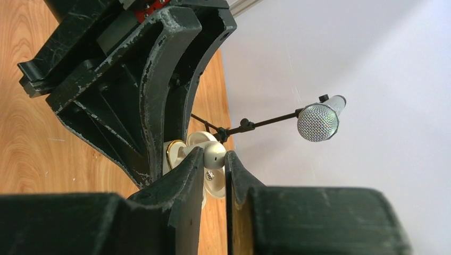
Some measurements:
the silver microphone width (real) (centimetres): 5.5
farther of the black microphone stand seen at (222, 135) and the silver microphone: black microphone stand
